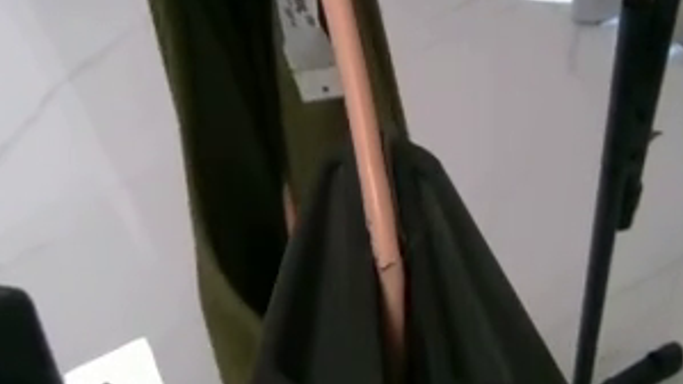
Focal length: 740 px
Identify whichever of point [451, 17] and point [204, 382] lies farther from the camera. point [451, 17]
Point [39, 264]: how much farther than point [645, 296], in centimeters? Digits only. 23
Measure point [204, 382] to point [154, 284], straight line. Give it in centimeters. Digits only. 25
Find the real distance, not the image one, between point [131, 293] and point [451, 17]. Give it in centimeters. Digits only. 105
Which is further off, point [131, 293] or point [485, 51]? point [485, 51]
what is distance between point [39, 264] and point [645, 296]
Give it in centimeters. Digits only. 117
